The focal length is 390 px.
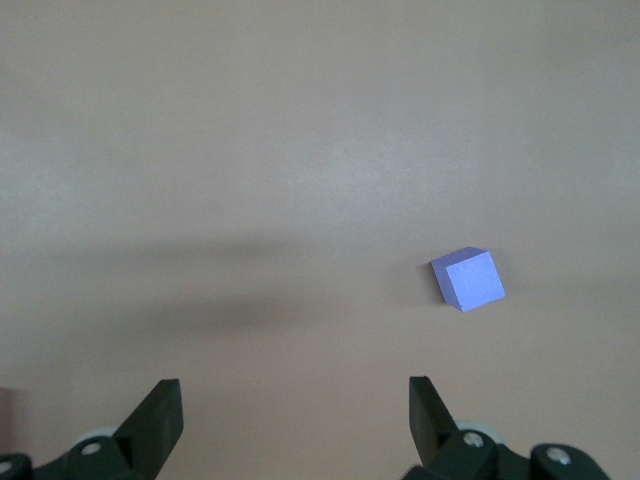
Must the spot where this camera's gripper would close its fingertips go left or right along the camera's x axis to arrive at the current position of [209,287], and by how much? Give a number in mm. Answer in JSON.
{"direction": "left", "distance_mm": 140}

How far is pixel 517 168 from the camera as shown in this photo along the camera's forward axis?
52.1cm

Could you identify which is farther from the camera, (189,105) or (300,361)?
(300,361)

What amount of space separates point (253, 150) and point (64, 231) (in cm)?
26.9

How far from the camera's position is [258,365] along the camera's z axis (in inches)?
20.82

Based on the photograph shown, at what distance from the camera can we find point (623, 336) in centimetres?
54.9

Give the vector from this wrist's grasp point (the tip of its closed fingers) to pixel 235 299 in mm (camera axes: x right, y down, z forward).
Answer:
(-106, 18, 356)

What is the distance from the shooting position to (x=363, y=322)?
1.741 feet

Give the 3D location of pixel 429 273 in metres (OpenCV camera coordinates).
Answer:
(0.146, 0.044, 0.529)

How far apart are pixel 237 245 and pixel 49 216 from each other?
24.6 centimetres

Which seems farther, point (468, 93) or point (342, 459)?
point (342, 459)

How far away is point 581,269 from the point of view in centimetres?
53.7

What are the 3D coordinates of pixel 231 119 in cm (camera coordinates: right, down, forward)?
(-11.8, -15.8, 50.0)

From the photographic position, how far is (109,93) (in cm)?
49.0

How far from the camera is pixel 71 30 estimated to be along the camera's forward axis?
483 mm

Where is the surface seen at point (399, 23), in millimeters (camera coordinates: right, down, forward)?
(100, -283, 499)

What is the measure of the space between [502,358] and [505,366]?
0.01m

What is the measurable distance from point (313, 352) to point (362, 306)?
0.303ft

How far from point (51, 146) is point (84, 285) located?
0.18 metres

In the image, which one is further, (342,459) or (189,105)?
(342,459)

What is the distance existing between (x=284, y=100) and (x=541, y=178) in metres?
0.36

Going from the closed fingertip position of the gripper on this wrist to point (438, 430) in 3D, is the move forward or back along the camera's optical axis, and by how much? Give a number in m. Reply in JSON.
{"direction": "back", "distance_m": 0.050}

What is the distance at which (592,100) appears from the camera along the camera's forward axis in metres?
0.52

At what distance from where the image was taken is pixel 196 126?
49.9cm

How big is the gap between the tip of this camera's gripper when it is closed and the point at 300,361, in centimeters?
38.3
